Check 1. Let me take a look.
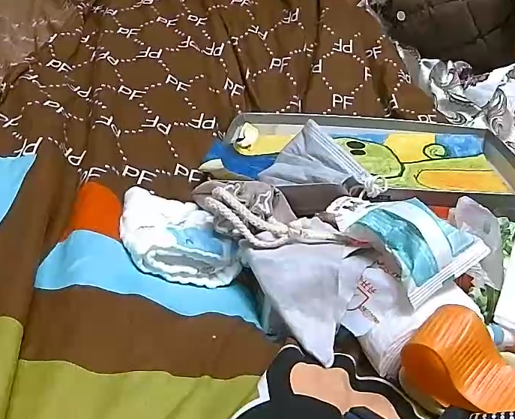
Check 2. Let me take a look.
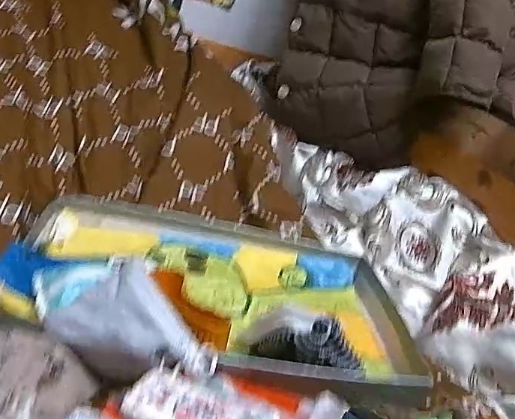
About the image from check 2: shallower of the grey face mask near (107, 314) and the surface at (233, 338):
the grey face mask near (107, 314)
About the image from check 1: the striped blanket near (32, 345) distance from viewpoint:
31.3 cm
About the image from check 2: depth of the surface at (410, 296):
62.9 cm
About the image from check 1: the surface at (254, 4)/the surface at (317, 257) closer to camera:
the surface at (317, 257)
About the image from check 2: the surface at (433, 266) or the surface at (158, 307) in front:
the surface at (158, 307)
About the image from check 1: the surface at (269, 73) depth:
85.0 cm
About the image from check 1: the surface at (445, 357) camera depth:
31.5 cm
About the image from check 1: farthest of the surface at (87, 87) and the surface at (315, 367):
the surface at (87, 87)
